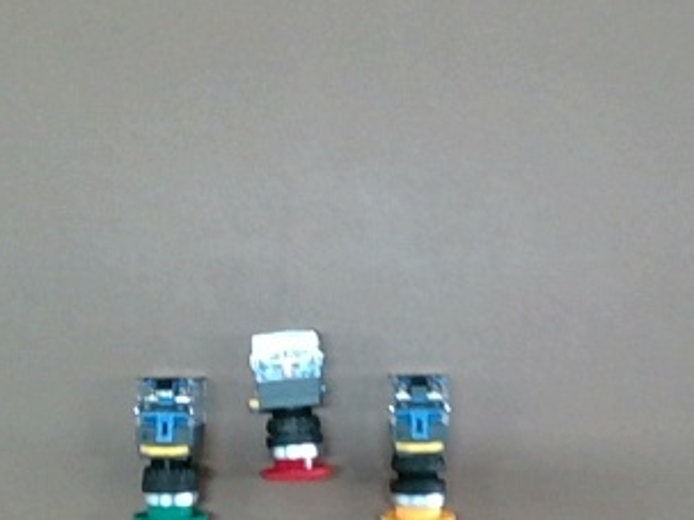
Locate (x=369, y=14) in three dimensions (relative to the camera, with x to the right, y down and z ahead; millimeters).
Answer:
(13, -132, 493)

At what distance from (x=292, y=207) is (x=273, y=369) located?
0.09m

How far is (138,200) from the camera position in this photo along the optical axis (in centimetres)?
48.9

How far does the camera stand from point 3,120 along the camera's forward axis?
0.49 m

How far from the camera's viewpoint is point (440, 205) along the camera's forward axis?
19.06 inches

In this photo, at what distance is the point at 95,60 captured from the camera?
0.50 meters

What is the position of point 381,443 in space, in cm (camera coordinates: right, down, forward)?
(1.9, 10.0, 47.6)

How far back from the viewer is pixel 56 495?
479 millimetres

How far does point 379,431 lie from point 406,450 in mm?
39

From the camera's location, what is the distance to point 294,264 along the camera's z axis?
48.4cm

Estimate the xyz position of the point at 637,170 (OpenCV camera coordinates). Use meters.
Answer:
(0.159, -0.048, 0.483)

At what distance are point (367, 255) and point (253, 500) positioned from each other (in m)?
0.15

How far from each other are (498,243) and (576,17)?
13.0cm

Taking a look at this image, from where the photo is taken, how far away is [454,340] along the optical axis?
0.48 meters

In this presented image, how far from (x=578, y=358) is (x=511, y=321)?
4.2 centimetres

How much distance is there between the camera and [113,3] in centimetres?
49.8

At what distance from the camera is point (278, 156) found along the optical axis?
48.9 cm

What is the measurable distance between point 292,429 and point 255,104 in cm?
17.6
